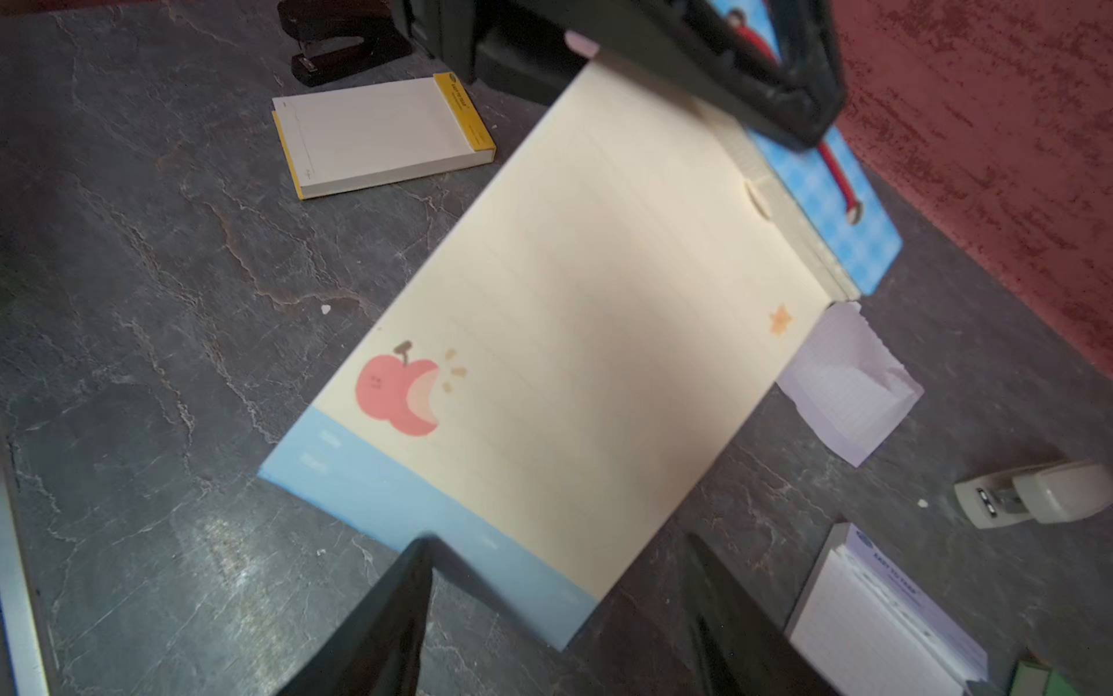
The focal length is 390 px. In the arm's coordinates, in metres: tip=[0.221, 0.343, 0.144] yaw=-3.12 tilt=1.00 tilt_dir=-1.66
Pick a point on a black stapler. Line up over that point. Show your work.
Black stapler: at (345, 32)
Spot straight below the gripper: (551, 563)
Error right in the picture: about -0.159 m
Error up in the picture: about 0.361 m
Picture right, in the arm's axes = (cos(yaw), sin(yaw)) = (cos(-3.12), sin(-3.12)) = (-1.000, -0.022)
Picture up, in the arm's axes = (-sin(yaw), cos(yaw)) = (0.022, -1.000)
Move = error right * picture right + error up * picture up = -0.159 * (-1.000, -0.022) + 0.361 * (0.022, -1.000) = (0.167, -0.358) m
Target = tip + move = (0.221, 0.343) + (0.167, -0.358) = (0.388, -0.015) m
Length of the move = sqrt(0.167^2 + (-0.358)^2) = 0.395 m
Lined up before the move (within 0.02 m)? 0.395 >= 0.02, so no
